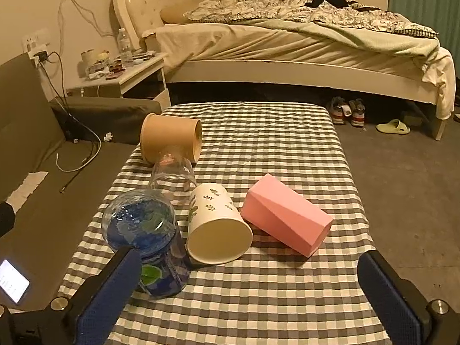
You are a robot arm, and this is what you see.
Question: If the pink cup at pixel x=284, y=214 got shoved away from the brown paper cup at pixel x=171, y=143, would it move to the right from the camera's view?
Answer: yes

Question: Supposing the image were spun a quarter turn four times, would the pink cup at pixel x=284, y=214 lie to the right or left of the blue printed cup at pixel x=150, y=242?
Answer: right

